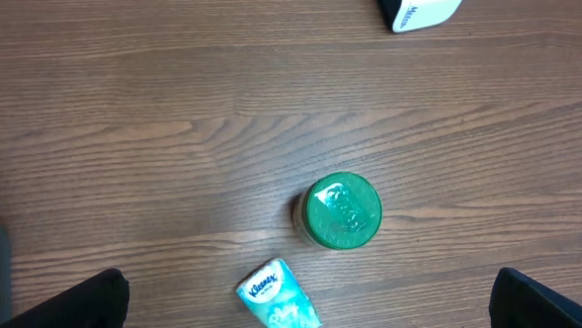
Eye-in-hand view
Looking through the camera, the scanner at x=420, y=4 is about 373 millimeters away.
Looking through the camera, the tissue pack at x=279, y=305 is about 296 millimeters away.
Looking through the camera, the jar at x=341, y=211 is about 270 millimeters away.
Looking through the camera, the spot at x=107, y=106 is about 353 millimeters away.
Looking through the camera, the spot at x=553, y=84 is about 431 millimeters away.
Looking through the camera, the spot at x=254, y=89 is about 377 millimeters away.
